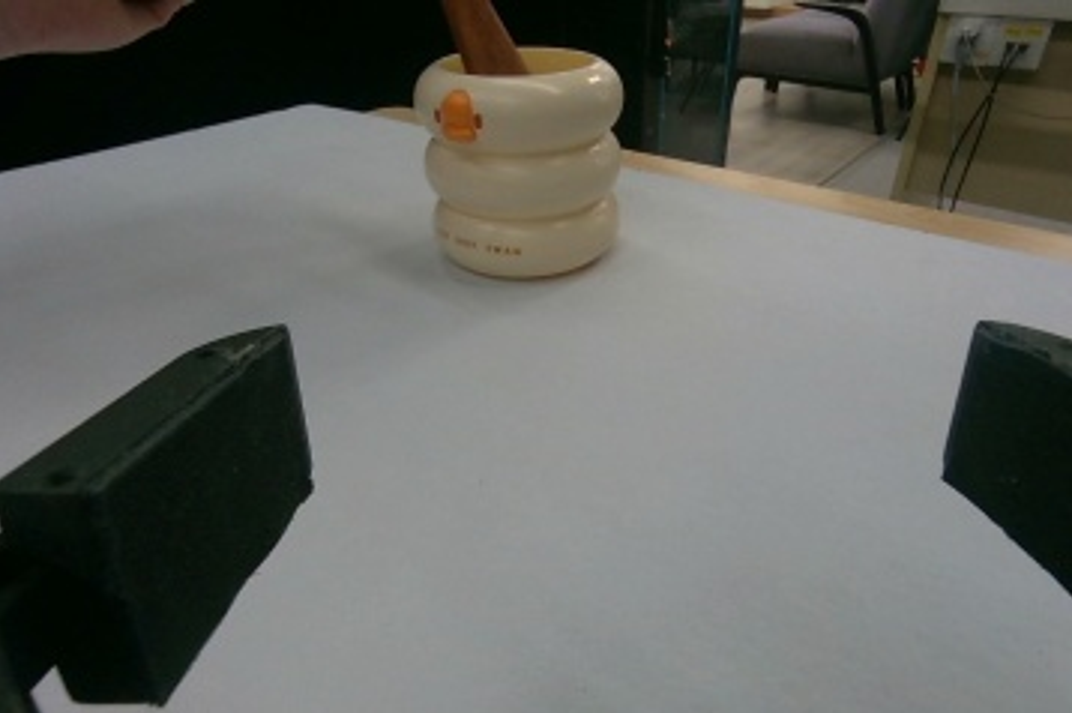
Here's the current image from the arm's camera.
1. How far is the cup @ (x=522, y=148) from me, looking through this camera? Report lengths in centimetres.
approx. 30.1 centimetres
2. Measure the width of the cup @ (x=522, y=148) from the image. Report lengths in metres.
approx. 0.096 metres
